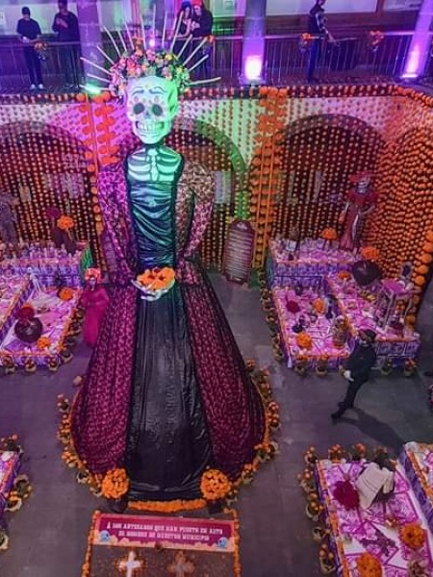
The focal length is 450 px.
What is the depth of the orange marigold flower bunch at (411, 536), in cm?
456.2
